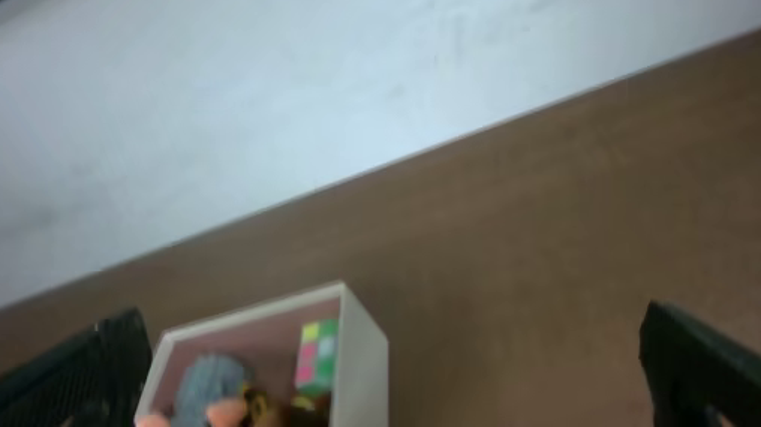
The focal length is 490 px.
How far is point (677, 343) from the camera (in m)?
0.08
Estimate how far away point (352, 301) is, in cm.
40.7
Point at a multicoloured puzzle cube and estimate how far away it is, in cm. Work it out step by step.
Location: (318, 337)
Opposite edges: (312, 396), (320, 320)
Apparent size = √((320 - 312)² + (396 - 320)²) = 76 px
Actual size ≈ 6.2 cm
Depth = focal length · actual size / apparent size = 490 · 6.2 / 76 = 40.0 cm
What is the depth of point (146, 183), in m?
0.69
